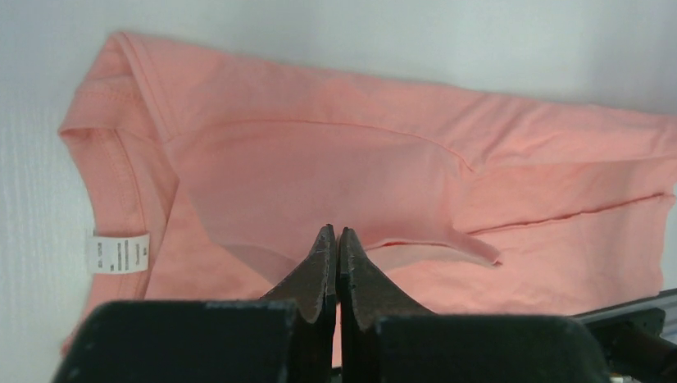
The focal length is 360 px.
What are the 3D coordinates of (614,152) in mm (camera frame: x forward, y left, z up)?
(393, -312, 44)

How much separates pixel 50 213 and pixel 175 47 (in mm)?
131

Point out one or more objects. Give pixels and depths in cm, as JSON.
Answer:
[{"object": "neck label", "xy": [118, 253], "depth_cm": 23.6}, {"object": "shirt", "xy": [315, 158], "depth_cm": 27.3}]

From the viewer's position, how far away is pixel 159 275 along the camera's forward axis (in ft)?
0.815

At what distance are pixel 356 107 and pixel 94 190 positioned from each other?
0.191m

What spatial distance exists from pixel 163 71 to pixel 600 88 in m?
0.433

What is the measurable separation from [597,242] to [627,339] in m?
0.143

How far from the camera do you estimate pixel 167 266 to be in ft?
0.817

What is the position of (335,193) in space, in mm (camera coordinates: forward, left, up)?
(280, 2, -1)

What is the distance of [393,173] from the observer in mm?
295

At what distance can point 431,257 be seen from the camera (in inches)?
12.93

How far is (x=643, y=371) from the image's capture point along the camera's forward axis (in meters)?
0.420

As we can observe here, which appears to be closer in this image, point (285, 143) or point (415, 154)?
point (285, 143)

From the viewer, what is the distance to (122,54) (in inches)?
8.69

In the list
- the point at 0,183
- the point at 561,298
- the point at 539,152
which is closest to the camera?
the point at 0,183

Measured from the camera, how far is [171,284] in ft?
0.827

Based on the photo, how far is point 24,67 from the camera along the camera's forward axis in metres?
0.205
